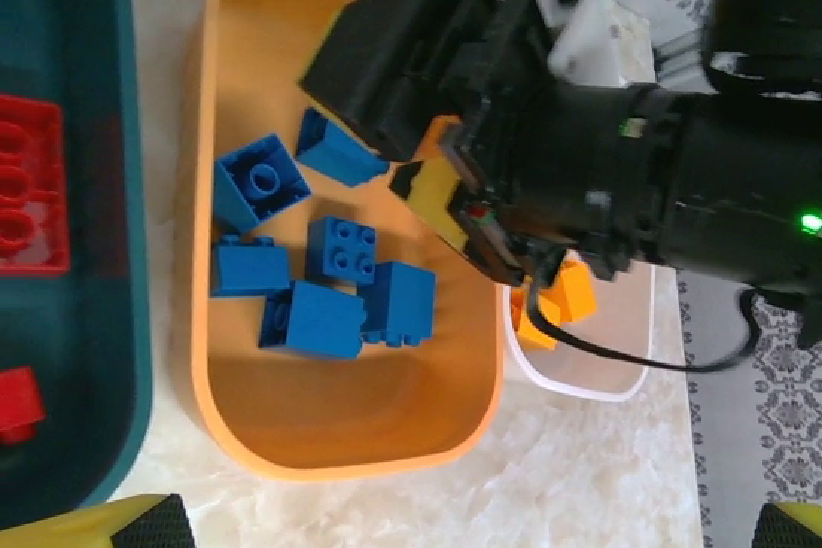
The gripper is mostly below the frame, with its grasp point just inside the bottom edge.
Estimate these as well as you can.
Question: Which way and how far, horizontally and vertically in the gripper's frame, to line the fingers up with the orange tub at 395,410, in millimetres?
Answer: left by 43 millimetres, down by 122 millimetres

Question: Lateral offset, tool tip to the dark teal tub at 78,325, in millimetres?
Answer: left by 158 millimetres

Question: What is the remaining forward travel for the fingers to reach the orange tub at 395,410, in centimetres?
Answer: ~20.5 centimetres

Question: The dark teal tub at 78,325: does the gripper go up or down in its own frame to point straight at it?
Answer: down

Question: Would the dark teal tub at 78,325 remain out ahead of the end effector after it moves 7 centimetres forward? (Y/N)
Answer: Y

